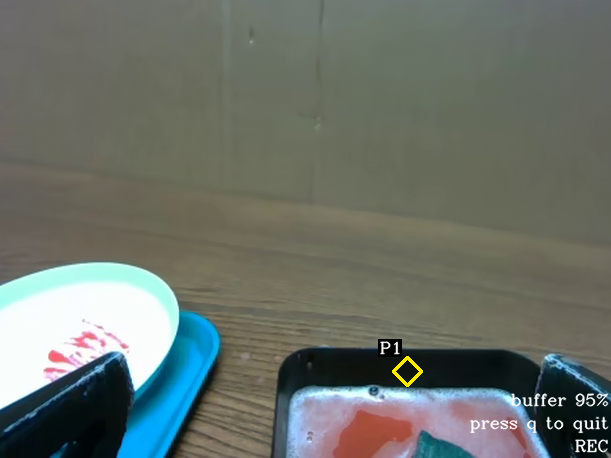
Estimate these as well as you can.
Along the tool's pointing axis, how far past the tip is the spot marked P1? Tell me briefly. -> It's 16.8 cm.
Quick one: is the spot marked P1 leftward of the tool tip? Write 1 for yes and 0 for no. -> 0
